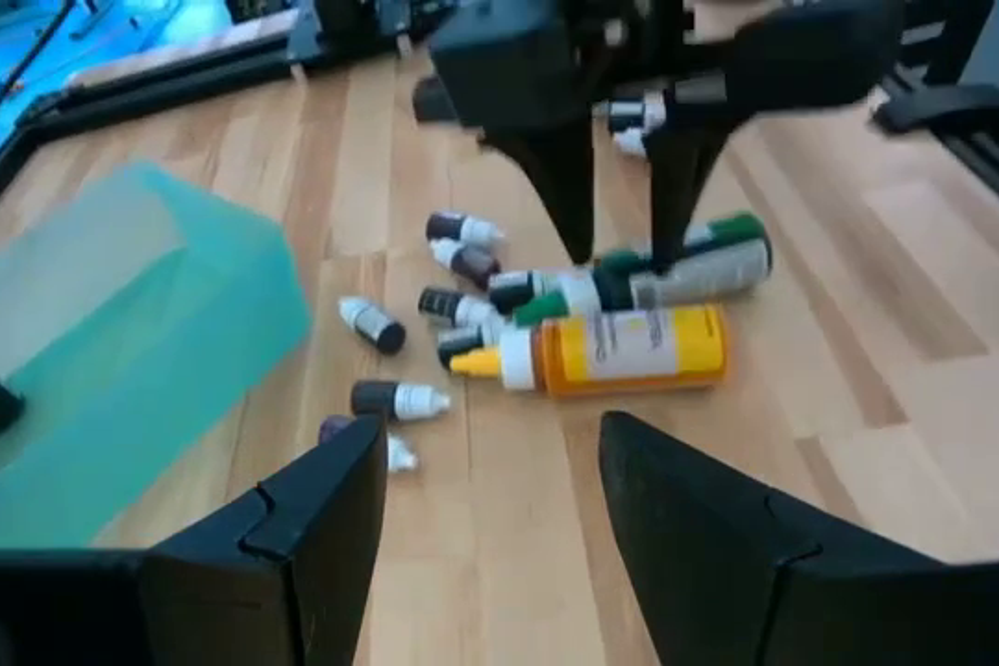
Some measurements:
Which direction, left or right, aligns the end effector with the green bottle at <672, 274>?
Right.
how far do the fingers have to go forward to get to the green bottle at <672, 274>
Approximately 17.0 centimeters.
